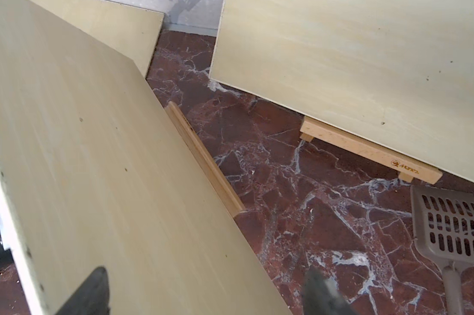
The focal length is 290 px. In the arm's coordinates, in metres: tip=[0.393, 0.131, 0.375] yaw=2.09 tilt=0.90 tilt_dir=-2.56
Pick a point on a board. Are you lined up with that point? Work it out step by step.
Board: at (422, 16)
Where the gripper would land if lowered vertically: (224, 264)
Offset right in the image ~ 0.232 m
Offset up in the image ~ 0.238 m
Image right, in the arm's axes = (cos(yaw), sin(yaw)) = (cos(2.09), sin(2.09)) = (-0.496, 0.868)
Image up, in the arm's axes = (-sin(yaw), cos(yaw)) = (-0.868, -0.496)
Move = offset right * image right + offset up * image up = 0.232 * (-0.496, 0.868) + 0.238 * (-0.868, -0.496) = (-0.322, 0.083) m
Target = tip + move = (0.393, 0.131) + (-0.322, 0.083) = (0.071, 0.214) m
Distance to move = sqrt((-0.322)**2 + 0.083**2) = 0.333 m
Lined up (within 0.02 m)? 0.333 >= 0.02, so no
